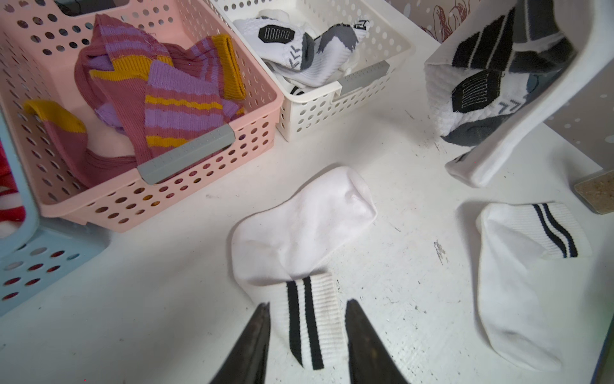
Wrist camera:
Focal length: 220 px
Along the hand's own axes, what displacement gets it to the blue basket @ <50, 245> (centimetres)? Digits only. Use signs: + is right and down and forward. [-19.1, 2.1, 6.3]
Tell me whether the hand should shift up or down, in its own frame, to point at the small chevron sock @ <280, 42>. up
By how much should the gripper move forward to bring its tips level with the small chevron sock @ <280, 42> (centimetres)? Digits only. 28.9
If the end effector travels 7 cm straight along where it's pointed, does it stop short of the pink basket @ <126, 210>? yep
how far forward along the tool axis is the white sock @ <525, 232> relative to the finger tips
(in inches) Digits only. 6.5
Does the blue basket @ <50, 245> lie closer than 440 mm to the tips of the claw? yep
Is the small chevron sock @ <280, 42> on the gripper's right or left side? left
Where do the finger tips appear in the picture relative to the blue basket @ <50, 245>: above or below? below
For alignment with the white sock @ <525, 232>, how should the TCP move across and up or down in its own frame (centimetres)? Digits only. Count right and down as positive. [29.1, 9.0]
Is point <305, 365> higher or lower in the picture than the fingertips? lower
